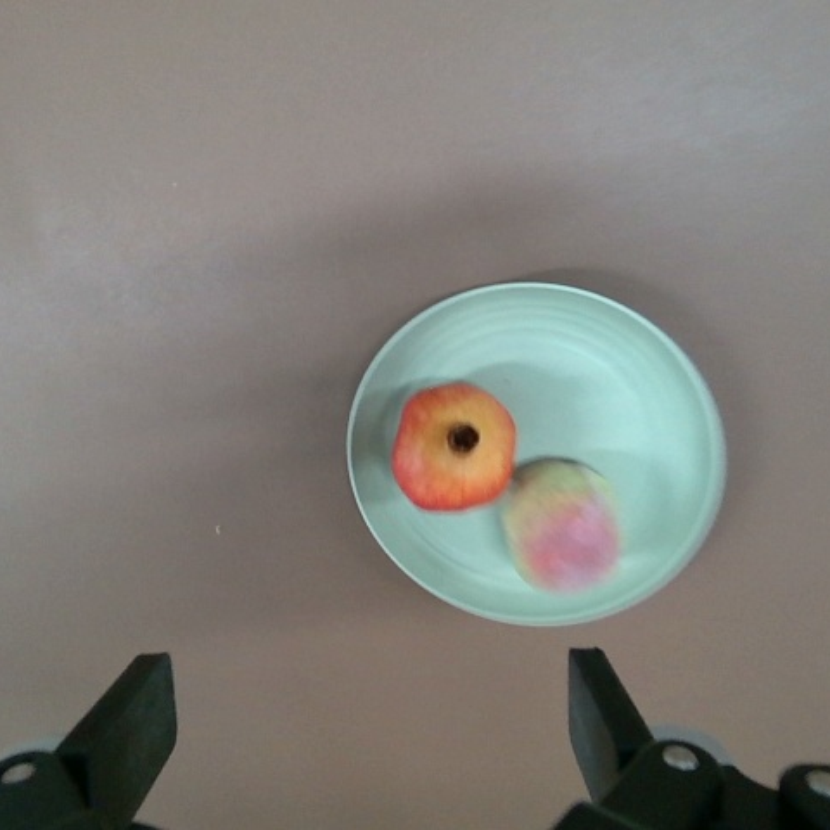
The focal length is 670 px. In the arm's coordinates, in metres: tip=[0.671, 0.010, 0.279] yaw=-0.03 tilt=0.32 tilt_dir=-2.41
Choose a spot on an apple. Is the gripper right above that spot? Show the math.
Apple: pixel (455, 436)
Going straight down, the gripper lands at: (487, 391)
Error right in the image: about -0.013 m
Error up in the image: about -0.017 m
Image right, in the arm's axes = (cos(yaw), sin(yaw)) = (cos(-0.03), sin(-0.03)) = (1.000, -0.030)
Image up, in the arm's axes = (-sin(yaw), cos(yaw)) = (0.030, 1.000)
Move = error right * image right + error up * image up = -0.013 * (1.000, -0.030) + (-0.017) * (0.030, 1.000) = (-0.014, -0.017) m
New position = tip + move = (0.671, 0.010) + (-0.014, -0.017) = (0.657, -0.007) m
Distance to move = sqrt((-0.014)^2 + (-0.017)^2) = 0.022 m
Lined up (within 0.02 m)? 0.022 >= 0.02, so no
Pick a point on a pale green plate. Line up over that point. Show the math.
Pale green plate: pixel (597, 389)
Going straight down, the gripper lands at: (487, 391)
Error right in the image: about 0.061 m
Error up in the image: about -0.006 m
Image right, in the arm's axes = (cos(yaw), sin(yaw)) = (cos(-0.03), sin(-0.03)) = (1.000, -0.030)
Image up, in the arm's axes = (-sin(yaw), cos(yaw)) = (0.030, 1.000)
Move = error right * image right + error up * image up = 0.061 * (1.000, -0.030) + (-0.006) * (0.030, 1.000) = (0.061, -0.008) m
New position = tip + move = (0.671, 0.010) + (0.061, -0.008) = (0.732, 0.002) m
Distance to move = sqrt(0.061^2 + (-0.008)^2) = 0.062 m
Lined up to begin with (within 0.02 m)? 0.062 >= 0.02, so no
